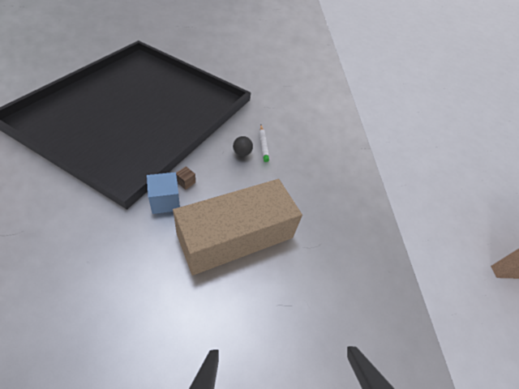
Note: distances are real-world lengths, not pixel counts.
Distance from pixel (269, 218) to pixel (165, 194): 5 in
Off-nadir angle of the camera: 39 degrees
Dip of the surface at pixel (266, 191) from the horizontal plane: 0 degrees
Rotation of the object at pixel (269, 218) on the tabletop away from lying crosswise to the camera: 26 degrees
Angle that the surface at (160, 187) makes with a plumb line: 90 degrees
